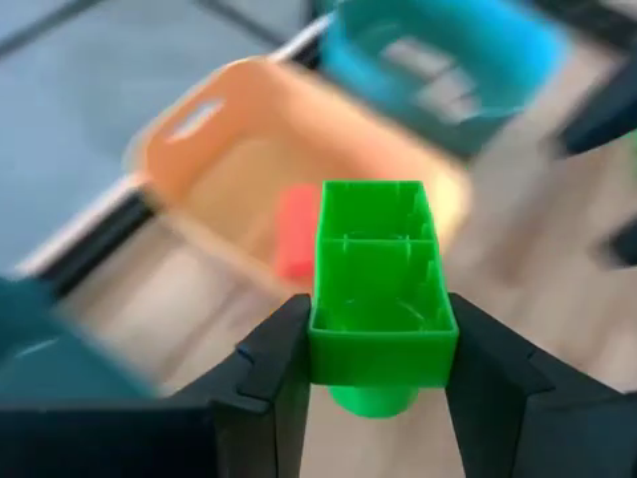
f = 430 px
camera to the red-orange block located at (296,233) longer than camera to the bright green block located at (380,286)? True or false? true
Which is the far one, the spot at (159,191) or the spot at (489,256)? the spot at (489,256)
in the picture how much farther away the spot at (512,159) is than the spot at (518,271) 0.057 m
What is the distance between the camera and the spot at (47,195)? 1.226 m
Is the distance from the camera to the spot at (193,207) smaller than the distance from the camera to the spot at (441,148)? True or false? true
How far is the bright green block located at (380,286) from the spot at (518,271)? 0.310 m
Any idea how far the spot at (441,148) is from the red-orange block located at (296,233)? 0.179 m
